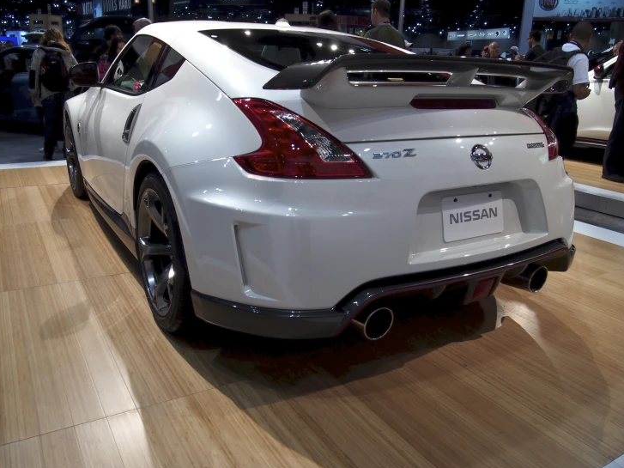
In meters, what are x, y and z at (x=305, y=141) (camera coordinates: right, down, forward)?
(-0.02, -0.27, 1.54)

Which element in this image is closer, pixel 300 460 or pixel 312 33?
pixel 300 460

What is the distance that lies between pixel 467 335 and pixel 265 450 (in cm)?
106

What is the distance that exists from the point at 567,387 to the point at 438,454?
2.12 ft

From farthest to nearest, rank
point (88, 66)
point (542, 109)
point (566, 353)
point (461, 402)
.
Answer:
point (542, 109)
point (88, 66)
point (566, 353)
point (461, 402)

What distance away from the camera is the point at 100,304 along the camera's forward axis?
7.83ft

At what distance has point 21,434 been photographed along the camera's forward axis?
61.7 inches

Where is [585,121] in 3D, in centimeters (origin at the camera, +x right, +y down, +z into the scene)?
(324, -133, 630)

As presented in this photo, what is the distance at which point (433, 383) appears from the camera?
1.88 m

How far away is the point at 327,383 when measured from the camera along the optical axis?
1855 mm

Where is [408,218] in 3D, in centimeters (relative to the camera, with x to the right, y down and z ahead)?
(29, -5, 159)

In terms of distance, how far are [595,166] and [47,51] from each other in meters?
6.18

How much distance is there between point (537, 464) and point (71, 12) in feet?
32.7

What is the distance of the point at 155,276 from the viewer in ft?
7.32

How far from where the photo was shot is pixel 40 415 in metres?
1.65

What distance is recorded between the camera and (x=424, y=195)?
162 centimetres

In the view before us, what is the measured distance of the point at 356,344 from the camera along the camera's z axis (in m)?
2.10

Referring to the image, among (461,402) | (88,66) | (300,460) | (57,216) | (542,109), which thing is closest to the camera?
(300,460)

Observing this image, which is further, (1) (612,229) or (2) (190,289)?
(1) (612,229)

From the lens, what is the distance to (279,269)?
1529 millimetres

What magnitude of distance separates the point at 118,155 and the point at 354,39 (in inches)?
47.8

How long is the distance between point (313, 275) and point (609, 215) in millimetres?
3738

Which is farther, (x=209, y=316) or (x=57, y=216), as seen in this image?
(x=57, y=216)
